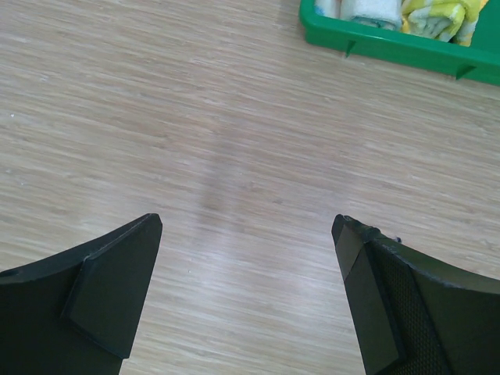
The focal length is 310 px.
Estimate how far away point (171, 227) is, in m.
0.334
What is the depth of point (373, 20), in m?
0.297
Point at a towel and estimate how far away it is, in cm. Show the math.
Location: (379, 13)
Opposite edges: (340, 15), (400, 15)
Span in pixels = 400 - 340 = 60 px
True span ≈ 5.7 cm
Distance from the camera = focal length · true span / span in pixels = 310 · 5.7 / 60 = 29.4 cm
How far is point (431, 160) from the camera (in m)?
0.340
